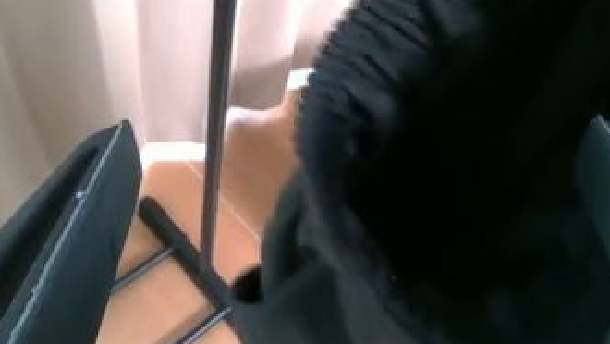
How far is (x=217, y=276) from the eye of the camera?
3.670 feet

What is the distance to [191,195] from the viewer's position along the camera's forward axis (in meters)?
1.250

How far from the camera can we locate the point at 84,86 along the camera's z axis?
888mm

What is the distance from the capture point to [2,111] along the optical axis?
82.8 centimetres

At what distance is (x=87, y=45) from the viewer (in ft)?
2.717

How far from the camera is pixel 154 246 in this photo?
46.51 inches

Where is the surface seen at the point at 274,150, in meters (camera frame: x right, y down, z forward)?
(-0.070, -0.049, 1.350)

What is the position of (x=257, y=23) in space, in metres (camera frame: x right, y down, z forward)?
(-0.081, -0.254, 1.016)

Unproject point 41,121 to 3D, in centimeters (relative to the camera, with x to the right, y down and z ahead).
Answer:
(-39.1, -7.6, 88.9)

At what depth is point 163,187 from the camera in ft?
4.098

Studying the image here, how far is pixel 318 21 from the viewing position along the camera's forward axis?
1118mm

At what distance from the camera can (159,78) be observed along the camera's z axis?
3.195ft
